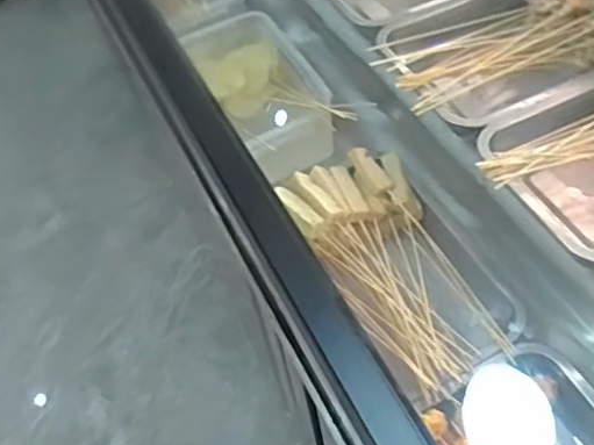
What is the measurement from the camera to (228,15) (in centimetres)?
99.3

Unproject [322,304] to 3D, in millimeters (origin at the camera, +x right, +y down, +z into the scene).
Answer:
(29, 89, 738)

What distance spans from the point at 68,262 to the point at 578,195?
1.355 m

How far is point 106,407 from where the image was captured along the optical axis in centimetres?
153.5

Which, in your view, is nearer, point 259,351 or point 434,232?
point 434,232

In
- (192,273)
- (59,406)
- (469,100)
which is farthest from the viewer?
(192,273)

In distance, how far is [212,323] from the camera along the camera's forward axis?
1.640m

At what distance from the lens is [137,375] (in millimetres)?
1592

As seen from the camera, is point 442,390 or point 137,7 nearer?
point 442,390

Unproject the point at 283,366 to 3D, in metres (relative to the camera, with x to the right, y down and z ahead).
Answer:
(-0.027, 0.318, 1.524)

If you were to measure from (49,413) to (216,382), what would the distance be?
35.1 cm

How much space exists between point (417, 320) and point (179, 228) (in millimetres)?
1186

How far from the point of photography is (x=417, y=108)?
74.7cm

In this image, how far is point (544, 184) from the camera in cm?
76.9

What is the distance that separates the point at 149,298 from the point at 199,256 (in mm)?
157

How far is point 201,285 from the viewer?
1711 mm

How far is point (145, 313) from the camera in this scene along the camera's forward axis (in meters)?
1.692

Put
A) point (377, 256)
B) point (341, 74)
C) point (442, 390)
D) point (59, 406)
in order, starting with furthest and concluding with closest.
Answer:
point (59, 406), point (341, 74), point (377, 256), point (442, 390)

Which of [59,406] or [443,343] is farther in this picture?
[59,406]

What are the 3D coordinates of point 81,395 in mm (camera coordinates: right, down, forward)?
(-467, 382, 1571)

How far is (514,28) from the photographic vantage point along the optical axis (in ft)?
2.755

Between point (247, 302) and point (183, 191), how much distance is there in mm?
379

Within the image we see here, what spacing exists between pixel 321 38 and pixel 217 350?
804mm
